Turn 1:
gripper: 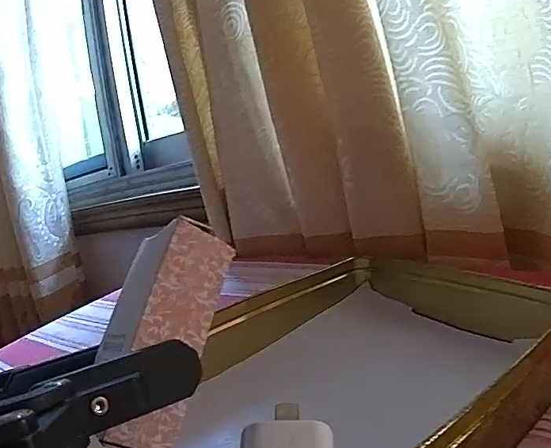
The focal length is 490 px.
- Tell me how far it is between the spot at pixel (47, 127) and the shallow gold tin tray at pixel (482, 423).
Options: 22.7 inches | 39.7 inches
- 39.7 inches
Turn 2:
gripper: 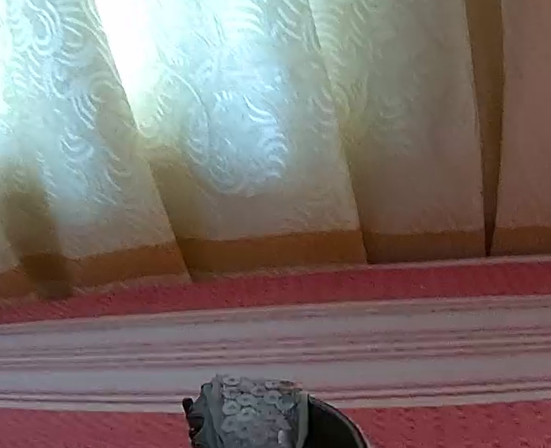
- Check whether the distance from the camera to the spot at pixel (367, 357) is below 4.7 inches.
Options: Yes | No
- No
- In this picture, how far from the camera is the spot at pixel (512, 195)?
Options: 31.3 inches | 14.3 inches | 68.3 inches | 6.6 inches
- 14.3 inches
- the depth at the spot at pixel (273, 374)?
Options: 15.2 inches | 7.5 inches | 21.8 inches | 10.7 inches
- 10.7 inches
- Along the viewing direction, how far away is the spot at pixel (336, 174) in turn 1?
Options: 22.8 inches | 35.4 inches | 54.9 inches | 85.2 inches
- 22.8 inches
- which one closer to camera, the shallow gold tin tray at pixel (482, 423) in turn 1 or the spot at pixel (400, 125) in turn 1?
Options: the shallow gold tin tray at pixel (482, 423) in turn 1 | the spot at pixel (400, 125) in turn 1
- the shallow gold tin tray at pixel (482, 423) in turn 1
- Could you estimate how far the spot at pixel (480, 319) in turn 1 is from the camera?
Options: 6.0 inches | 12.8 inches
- 12.8 inches
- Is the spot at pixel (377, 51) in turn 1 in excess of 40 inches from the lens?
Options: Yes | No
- No
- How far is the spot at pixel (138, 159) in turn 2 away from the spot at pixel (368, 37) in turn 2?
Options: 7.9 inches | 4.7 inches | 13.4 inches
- 7.9 inches
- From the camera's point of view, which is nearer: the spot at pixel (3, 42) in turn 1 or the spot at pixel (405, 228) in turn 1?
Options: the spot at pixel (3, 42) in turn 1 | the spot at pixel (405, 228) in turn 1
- the spot at pixel (405, 228) in turn 1
